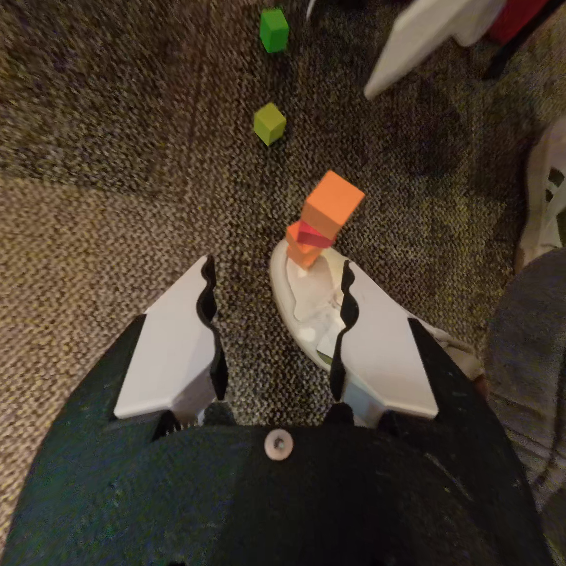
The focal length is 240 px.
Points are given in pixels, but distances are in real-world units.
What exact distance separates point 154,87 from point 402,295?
388mm

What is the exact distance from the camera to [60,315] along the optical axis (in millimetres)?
230

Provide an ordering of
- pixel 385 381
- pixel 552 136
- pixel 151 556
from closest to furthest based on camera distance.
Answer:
pixel 151 556 < pixel 385 381 < pixel 552 136

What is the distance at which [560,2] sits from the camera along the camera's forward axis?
0.289 meters

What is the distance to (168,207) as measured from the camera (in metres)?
0.261

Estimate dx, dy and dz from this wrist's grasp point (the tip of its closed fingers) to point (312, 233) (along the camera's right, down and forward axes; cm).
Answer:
(2.0, -1.9, 1.0)

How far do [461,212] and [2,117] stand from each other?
0.553 m

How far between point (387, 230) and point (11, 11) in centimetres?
47.3

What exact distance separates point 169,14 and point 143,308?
0.345m

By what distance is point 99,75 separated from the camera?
257 millimetres

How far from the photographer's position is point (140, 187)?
0.843ft

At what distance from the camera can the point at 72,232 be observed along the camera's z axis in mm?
239

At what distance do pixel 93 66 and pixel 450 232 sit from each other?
0.482 m

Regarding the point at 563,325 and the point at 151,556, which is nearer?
the point at 151,556

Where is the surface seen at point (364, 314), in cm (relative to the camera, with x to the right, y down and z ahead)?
(3.1, 1.2, 9.1)

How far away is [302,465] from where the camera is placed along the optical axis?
47mm

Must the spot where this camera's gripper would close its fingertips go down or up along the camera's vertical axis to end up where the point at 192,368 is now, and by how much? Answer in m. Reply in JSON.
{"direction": "down", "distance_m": 0.040}

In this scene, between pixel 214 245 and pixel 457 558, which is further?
pixel 214 245

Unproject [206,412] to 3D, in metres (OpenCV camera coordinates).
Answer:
(-0.021, 0.035, 0.065)

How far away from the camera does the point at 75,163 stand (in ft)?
0.803

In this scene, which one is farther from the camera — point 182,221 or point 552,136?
point 552,136

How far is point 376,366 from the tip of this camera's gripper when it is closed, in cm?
9.5

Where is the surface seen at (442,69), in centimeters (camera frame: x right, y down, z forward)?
(24.6, -32.9, 36.5)

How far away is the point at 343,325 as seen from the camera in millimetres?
222

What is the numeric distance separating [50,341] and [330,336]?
26.8 centimetres

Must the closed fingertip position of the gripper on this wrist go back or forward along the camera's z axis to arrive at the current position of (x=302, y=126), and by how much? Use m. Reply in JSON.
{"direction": "forward", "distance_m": 0.153}

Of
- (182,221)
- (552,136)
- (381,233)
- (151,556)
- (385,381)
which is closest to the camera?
(151,556)
